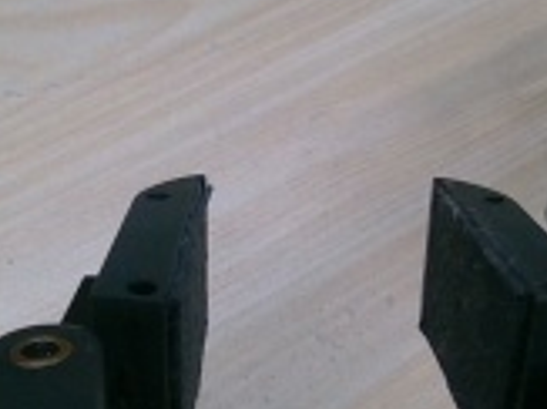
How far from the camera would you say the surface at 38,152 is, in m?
Approx. 0.191 metres
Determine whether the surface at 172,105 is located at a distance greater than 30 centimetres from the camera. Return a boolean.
False
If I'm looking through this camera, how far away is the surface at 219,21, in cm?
Approx. 23.3 centimetres
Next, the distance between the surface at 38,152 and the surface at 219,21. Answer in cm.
Approx. 7.5 centimetres
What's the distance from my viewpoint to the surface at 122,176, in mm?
Approx. 191 millimetres
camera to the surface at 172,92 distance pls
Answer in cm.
Approx. 21.1 centimetres
